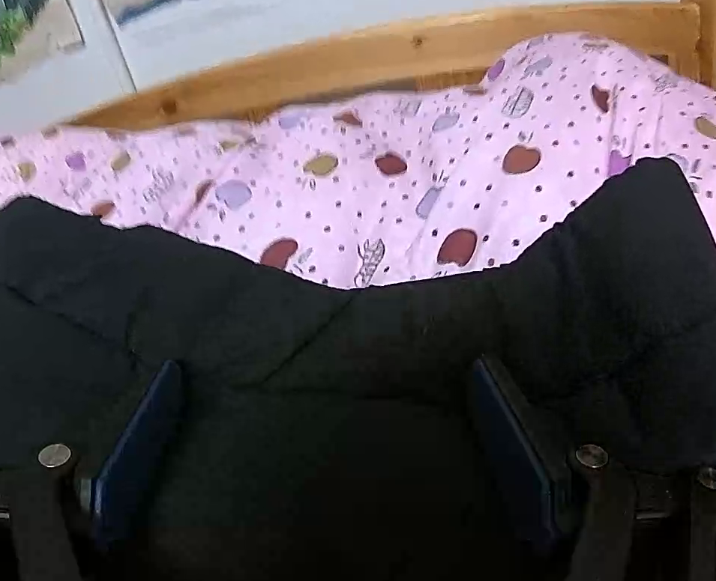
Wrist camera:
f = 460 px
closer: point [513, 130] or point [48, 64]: point [513, 130]
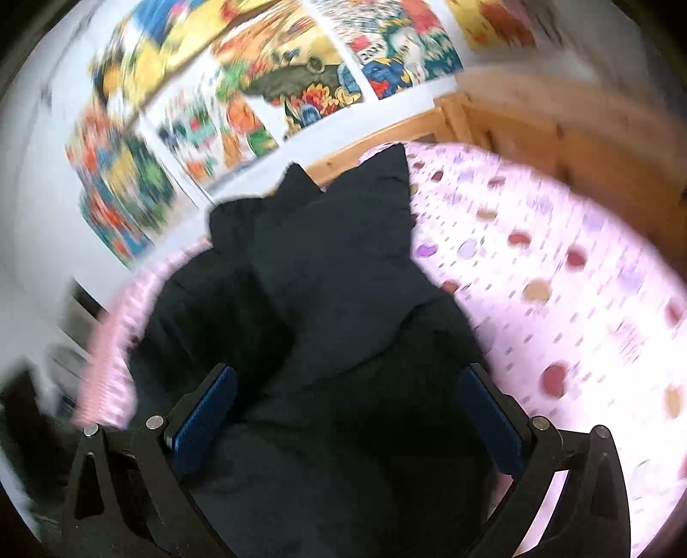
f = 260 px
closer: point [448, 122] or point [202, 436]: point [202, 436]
